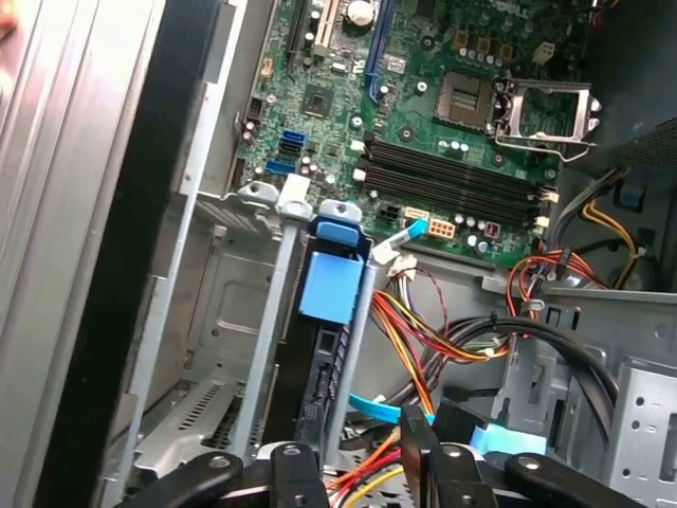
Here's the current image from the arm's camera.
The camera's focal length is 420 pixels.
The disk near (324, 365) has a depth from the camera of seventeen centimetres.
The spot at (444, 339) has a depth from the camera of twenty-six centimetres.
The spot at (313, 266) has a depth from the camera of seventeen centimetres.
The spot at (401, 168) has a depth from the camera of thirty-two centimetres.
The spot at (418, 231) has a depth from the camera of twenty-seven centimetres.
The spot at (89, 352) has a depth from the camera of fifteen centimetres.
